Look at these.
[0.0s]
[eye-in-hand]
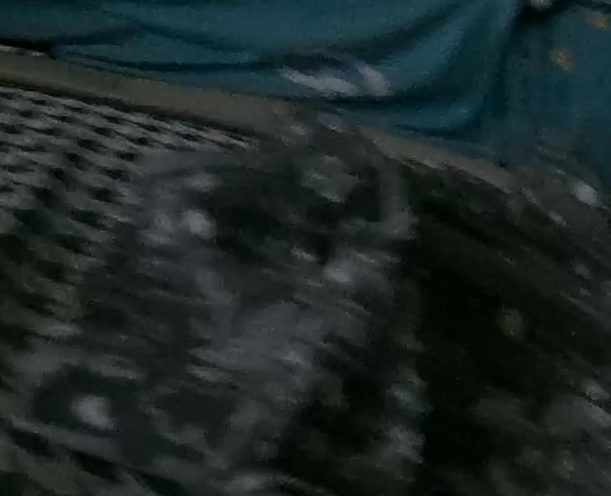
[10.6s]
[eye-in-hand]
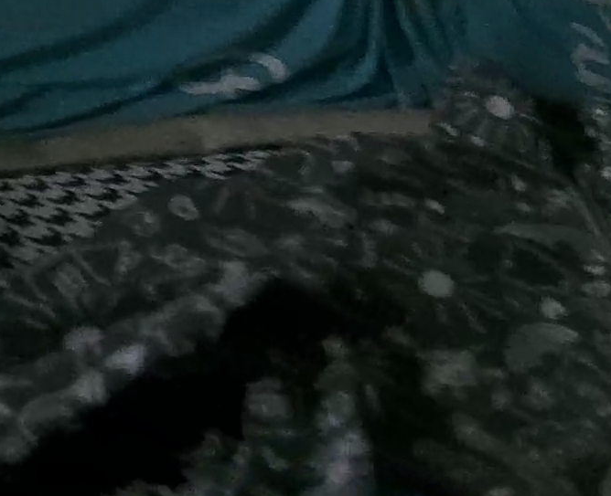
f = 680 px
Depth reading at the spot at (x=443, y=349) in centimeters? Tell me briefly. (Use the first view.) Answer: Looks like 28.6 centimeters.
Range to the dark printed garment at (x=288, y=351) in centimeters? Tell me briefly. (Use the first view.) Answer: Estimated at 22.6 centimeters.
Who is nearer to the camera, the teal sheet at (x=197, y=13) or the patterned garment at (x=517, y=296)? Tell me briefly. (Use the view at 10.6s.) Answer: The nearer one is the patterned garment.
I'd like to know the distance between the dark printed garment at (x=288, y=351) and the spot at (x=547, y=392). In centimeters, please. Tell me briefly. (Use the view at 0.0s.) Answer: 13.8 centimeters or so.
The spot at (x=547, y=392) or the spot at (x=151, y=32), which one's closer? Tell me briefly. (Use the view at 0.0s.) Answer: the spot at (x=547, y=392)
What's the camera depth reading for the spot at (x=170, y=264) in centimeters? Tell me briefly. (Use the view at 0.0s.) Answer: Roughly 27.7 centimeters.
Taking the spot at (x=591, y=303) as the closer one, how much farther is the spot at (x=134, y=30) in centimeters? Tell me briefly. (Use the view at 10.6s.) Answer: Looks like 14.5 centimeters.
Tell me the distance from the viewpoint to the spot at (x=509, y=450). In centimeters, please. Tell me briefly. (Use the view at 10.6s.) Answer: It's roughly 23.5 centimeters from the lens.
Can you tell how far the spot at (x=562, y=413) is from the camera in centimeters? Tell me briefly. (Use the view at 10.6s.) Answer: About 25.6 centimeters.
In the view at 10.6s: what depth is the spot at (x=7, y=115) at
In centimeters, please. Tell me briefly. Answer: Depth: 46.5 centimeters.
